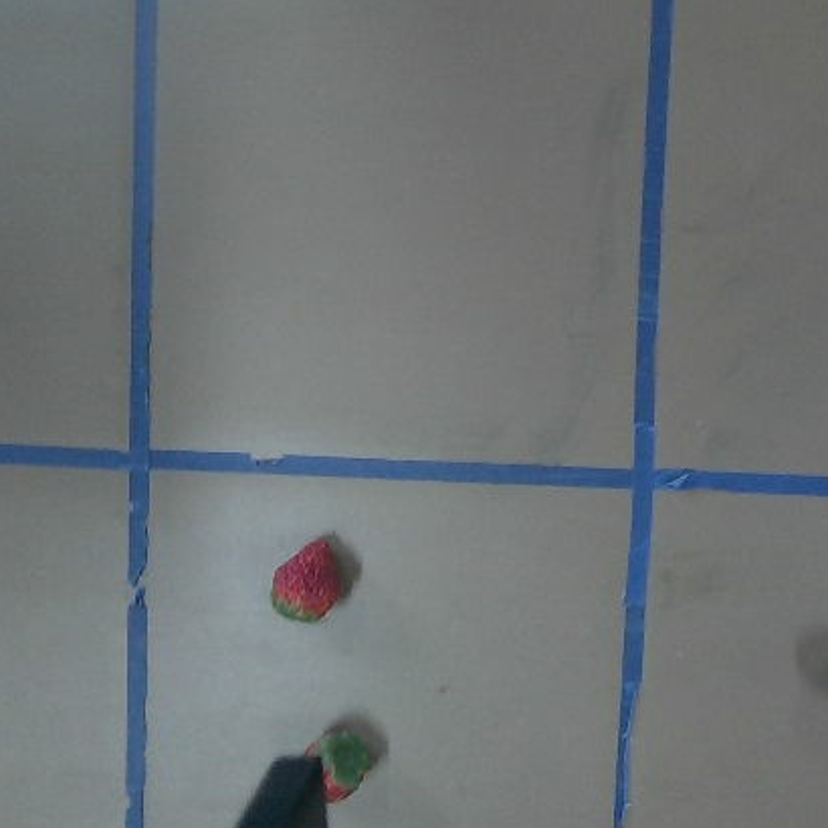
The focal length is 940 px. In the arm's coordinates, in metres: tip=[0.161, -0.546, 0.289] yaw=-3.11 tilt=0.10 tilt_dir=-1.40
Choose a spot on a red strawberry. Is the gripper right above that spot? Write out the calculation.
Red strawberry: pixel (303, 586)
Where the gripper would land: (574, 551)
Offset right in the picture ≈ -0.126 m
Offset up in the picture ≈ -0.011 m
Picture right, in the arm's axes = (cos(yaw), sin(yaw)) = (cos(-3.11), sin(-3.11)) = (-1.000, -0.032)
Picture up, in the arm's axes = (-sin(yaw), cos(yaw)) = (0.032, -1.000)
Move = offset right × picture right + offset up × picture up = -0.126 × (-1.000, -0.032) + (-0.011) × (0.032, -1.000) = (0.126, 0.015) m
New position = tip + move = (0.161, -0.546) + (0.126, 0.015) = (0.287, -0.531) m
Distance to move = √(0.126² + 0.015²) = 0.127 m
Lined up (within 0.02 m)? 0.127 ≥ 0.02, so no
